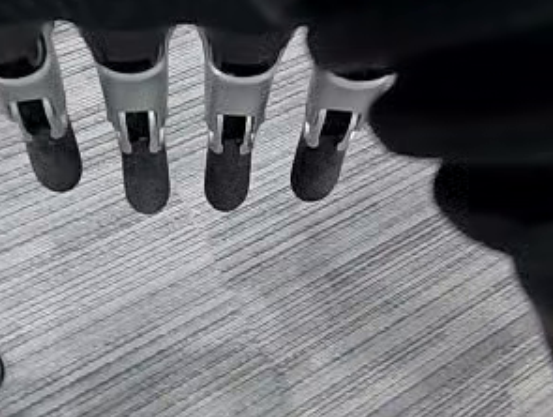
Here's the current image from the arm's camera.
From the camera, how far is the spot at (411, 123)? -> Depth: 7.1cm.
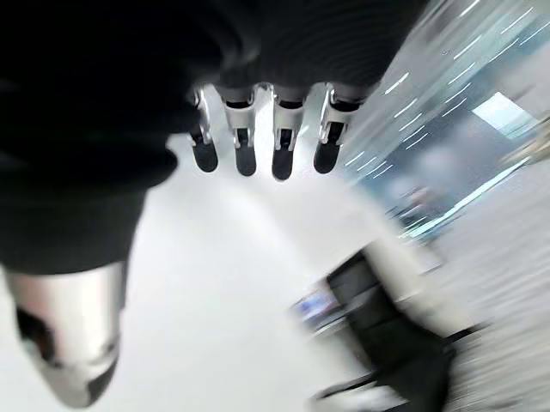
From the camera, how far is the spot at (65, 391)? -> Depth: 11.0cm.
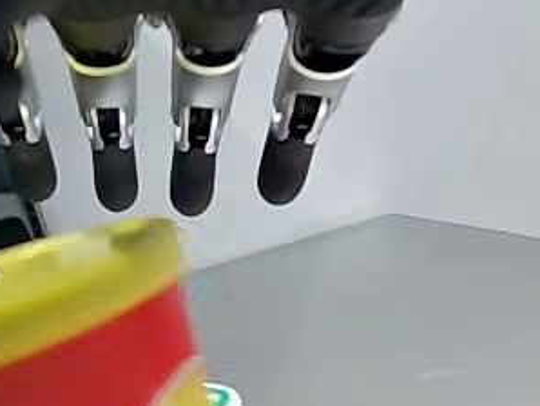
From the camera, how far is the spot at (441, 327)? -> Depth: 47.1cm.
